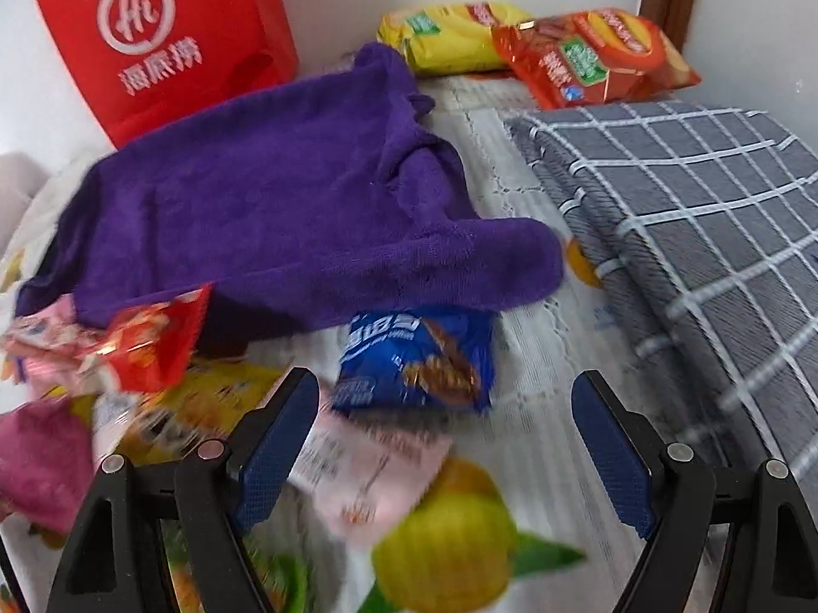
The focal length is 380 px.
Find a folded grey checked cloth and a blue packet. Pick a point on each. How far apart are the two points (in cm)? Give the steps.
Folded grey checked cloth: pixel (744, 236), depth ≈ 15.6 cm
Blue packet: pixel (420, 358), depth ≈ 13.4 cm
Difference across the image ≈ 17.8 cm
Depth difference = 15.6 - 13.4 = 2.2 cm
Distance = √(difference across the image² + depth difference²) = √(17.8² + 2.2²) = 17.9 cm
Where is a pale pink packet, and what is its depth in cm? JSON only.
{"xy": [371, 480], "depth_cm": 11.2}
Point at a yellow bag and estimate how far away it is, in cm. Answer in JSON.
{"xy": [450, 35], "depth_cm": 28.7}
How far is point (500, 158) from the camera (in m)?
0.236
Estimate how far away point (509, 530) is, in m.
0.113
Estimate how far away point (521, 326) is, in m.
0.163
